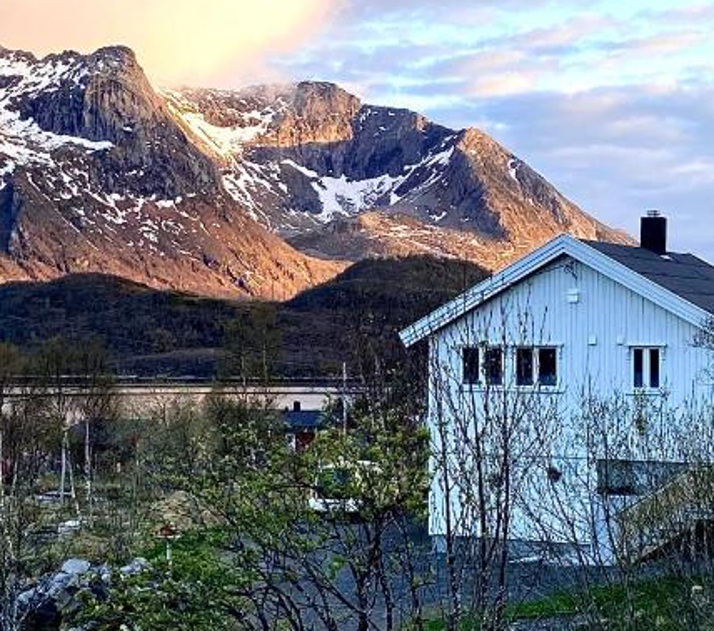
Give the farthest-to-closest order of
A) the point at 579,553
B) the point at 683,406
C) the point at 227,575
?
the point at 683,406 > the point at 579,553 > the point at 227,575

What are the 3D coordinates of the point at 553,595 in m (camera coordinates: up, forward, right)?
(-4.05, 18.35, 2.84)

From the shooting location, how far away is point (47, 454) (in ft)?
195

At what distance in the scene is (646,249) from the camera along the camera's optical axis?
31.3 m

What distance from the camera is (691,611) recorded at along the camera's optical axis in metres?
17.1

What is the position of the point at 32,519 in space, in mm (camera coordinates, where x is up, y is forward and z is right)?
(-4941, 31685, -7780)

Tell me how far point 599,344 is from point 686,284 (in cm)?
249

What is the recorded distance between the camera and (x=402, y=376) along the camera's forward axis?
2913 cm

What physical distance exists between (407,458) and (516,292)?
18.7m

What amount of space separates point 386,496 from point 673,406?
57.1ft

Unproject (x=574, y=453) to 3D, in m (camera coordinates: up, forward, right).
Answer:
(-2.87, 26.40, 4.53)

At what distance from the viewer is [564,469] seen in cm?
2592

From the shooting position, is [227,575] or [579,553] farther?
[579,553]

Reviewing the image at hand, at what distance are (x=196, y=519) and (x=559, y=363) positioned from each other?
59.8 feet

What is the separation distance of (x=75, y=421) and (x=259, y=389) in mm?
13646

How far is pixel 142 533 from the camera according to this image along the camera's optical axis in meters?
35.4

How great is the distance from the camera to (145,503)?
123 feet

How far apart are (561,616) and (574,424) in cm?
476

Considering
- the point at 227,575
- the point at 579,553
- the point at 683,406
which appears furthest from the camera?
the point at 683,406

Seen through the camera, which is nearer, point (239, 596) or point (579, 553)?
point (239, 596)

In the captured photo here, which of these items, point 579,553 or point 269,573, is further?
point 579,553

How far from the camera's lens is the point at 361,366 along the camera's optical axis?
31.3 metres

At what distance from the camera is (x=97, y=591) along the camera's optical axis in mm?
26464
